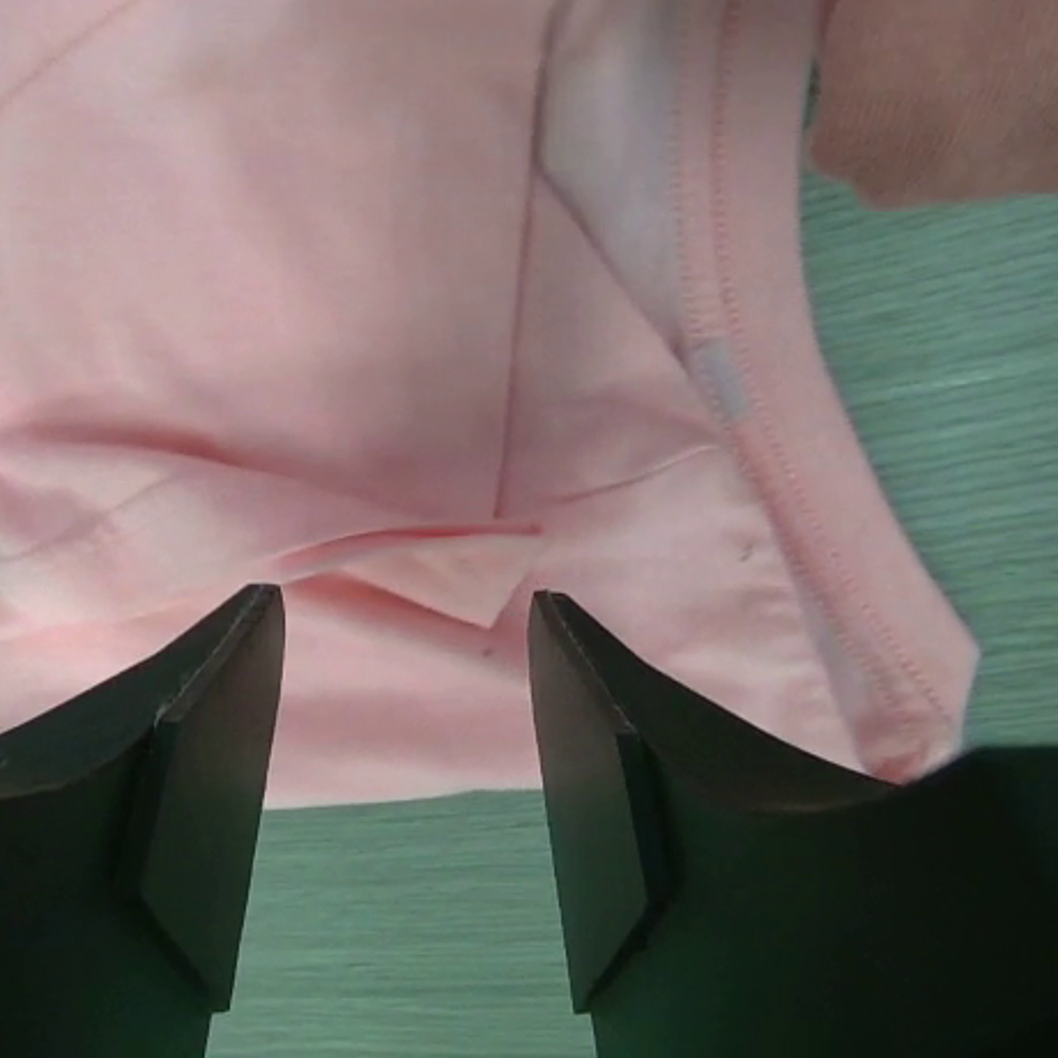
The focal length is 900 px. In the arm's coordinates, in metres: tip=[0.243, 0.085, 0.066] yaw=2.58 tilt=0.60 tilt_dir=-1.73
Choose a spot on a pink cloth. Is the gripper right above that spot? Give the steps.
Pink cloth: at (978, 74)
Where the gripper would land: (469, 511)
Error right in the picture ≈ 0.063 m
Error up in the picture ≈ 0.076 m
Picture right, in the arm's axes = (cos(yaw), sin(yaw)) = (cos(2.58), sin(2.58)) = (-0.846, 0.533)
Picture up, in the arm's axes = (-sin(yaw), cos(yaw)) = (-0.533, -0.846)
Move = error right · picture right + error up · picture up = 0.063 · (-0.846, 0.533) + 0.076 · (-0.533, -0.846) = (-0.094, -0.031) m
Goal = tip + move = (0.243, 0.085) + (-0.094, -0.031) = (0.149, 0.054) m
Distance to move = √((-0.094)² + (-0.031)²) = 0.099 m
Lined up (within 0.02 m)? 0.099 ≥ 0.02, so no
